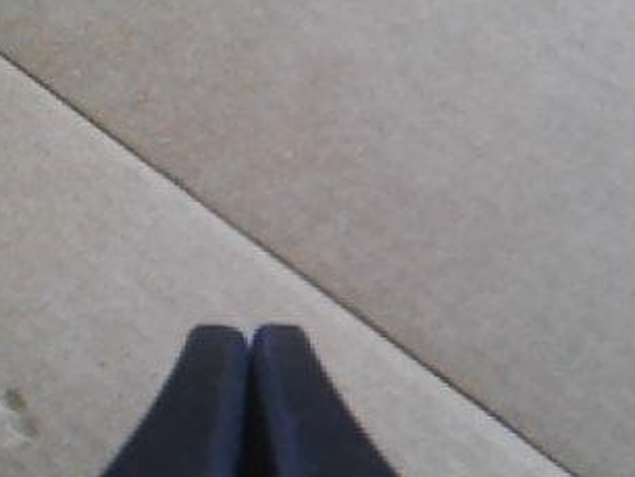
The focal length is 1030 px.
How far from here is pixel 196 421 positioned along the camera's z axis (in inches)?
3.76

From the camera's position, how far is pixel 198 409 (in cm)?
9.8

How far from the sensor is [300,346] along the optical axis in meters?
0.12

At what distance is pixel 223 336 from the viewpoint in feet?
0.38

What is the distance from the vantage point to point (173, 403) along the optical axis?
0.10m

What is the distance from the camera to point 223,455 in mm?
92

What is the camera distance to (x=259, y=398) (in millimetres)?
101
